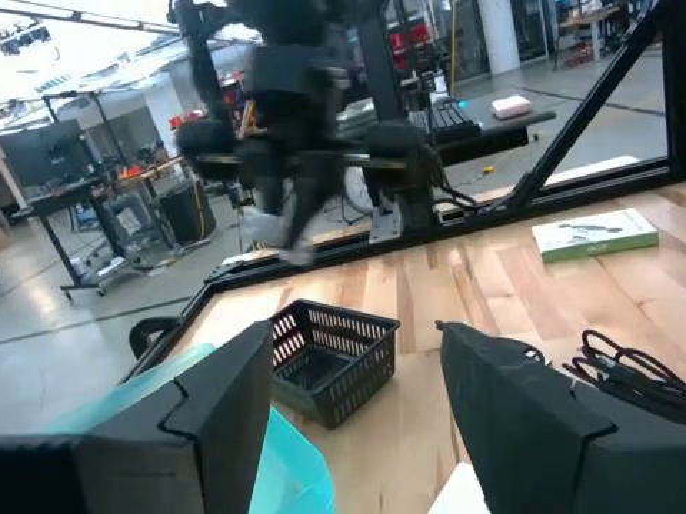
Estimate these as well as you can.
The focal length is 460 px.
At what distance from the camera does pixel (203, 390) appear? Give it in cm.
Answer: Around 6.9 cm.
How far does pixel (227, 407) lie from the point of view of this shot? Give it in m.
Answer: Approximately 0.067 m.
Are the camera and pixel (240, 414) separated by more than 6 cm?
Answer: Yes
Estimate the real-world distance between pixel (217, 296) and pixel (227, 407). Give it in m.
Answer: Straight line: 0.953 m.
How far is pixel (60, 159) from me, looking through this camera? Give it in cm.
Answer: I'd estimate 420.4 cm.
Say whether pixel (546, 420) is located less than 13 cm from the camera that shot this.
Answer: Yes
